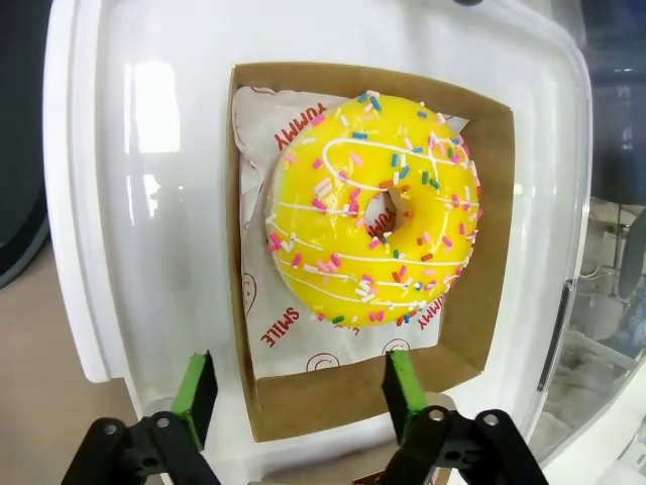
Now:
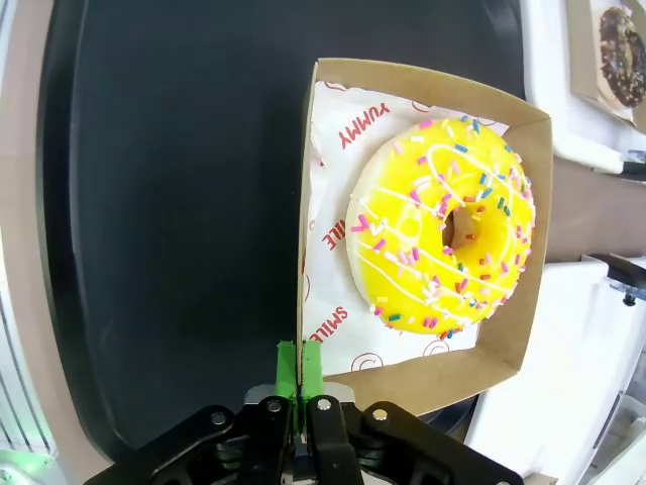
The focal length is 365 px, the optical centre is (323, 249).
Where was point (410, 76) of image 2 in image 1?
moved
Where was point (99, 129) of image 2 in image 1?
out of view
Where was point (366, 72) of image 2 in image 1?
moved
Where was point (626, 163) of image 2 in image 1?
out of view
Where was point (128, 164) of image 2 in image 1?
out of view
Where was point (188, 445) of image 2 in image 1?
on the gripper
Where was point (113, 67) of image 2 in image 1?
out of view
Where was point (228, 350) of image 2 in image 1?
out of view
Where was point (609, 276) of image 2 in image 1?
out of view
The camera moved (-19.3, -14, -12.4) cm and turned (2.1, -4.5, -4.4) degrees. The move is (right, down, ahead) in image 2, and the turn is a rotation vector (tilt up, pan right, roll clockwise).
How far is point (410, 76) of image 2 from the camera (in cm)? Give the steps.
Same point in image 1: it moved, so can't triangulate
Estimated depth ≈ 11.7 cm
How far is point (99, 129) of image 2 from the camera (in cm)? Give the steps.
Same point in image 1: out of view, so can't triangulate
Estimated depth ≈ 14.6 cm
